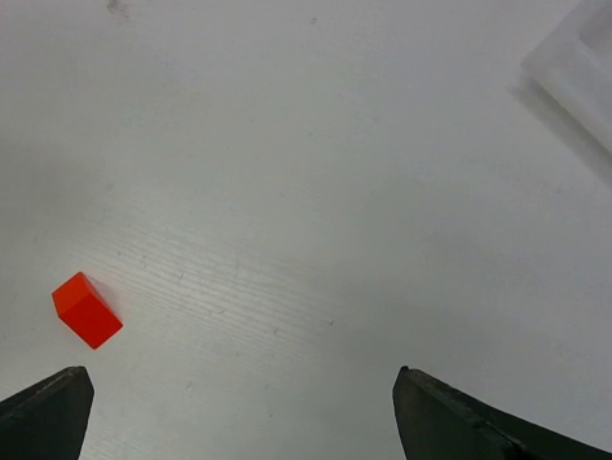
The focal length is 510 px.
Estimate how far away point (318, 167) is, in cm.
33.9
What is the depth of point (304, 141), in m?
0.342
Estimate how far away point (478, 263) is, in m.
0.325
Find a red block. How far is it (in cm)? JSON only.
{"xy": [83, 310], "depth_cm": 31.5}
